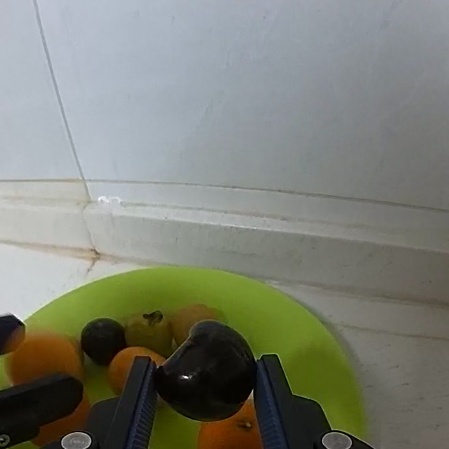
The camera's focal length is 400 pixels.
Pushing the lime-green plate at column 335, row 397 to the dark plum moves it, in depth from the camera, closer
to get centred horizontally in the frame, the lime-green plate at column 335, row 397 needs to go left.
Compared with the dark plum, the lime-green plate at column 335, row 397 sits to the right in the photo.
